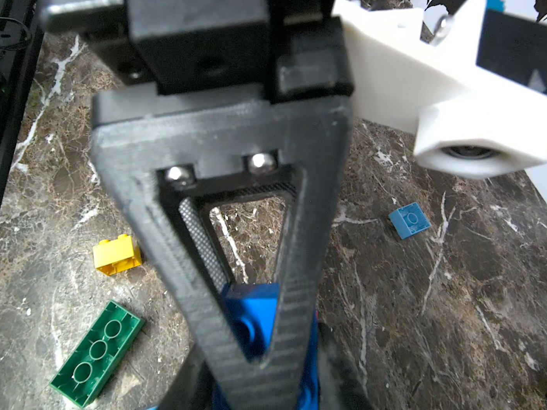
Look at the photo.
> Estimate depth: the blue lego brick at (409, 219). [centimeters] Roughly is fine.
31
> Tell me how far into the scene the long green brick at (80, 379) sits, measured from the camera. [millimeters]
202
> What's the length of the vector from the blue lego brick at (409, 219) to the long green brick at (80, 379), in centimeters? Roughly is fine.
35
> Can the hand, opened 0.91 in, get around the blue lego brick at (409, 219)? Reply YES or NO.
NO
